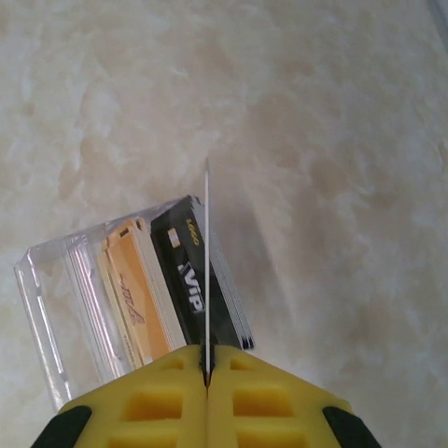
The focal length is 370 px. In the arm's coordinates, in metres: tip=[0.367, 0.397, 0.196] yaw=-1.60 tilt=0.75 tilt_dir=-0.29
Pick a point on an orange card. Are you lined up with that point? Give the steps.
Orange card: at (133, 299)
Spot straight below the gripper: (158, 346)
Gap right in the picture ≈ -0.014 m
Gap up in the picture ≈ 0.027 m
Picture right, in the arm's axes = (cos(yaw), sin(yaw)) = (cos(-1.60), sin(-1.60)) = (-0.029, -1.000)
Picture up, in the arm's axes = (-sin(yaw), cos(yaw)) = (1.000, -0.029)
Move = gap right * picture right + gap up * picture up = -0.014 * (-0.029, -1.000) + 0.027 * (1.000, -0.029) = (0.027, 0.013) m
Target = tip + move = (0.367, 0.397) + (0.027, 0.013) = (0.394, 0.410) m
Length of the move = sqrt(0.027^2 + 0.013^2) = 0.030 m
Lined up (within 0.02 m)? 0.030 >= 0.02, so no
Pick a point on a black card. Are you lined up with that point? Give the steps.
Black card: at (189, 281)
Spot straight below the gripper: (158, 346)
Gap right in the picture ≈ 0.019 m
Gap up in the picture ≈ 0.037 m
Picture right, in the arm's axes = (cos(yaw), sin(yaw)) = (cos(-1.60), sin(-1.60)) = (-0.029, -1.000)
Picture up, in the arm's axes = (-sin(yaw), cos(yaw)) = (1.000, -0.029)
Move = gap right * picture right + gap up * picture up = 0.019 * (-0.029, -1.000) + 0.037 * (1.000, -0.029) = (0.036, -0.020) m
Target = tip + move = (0.367, 0.397) + (0.036, -0.020) = (0.403, 0.377) m
Length of the move = sqrt(0.036^2 + (-0.020)^2) = 0.041 m
Lined up (within 0.02 m)? 0.041 >= 0.02, so no
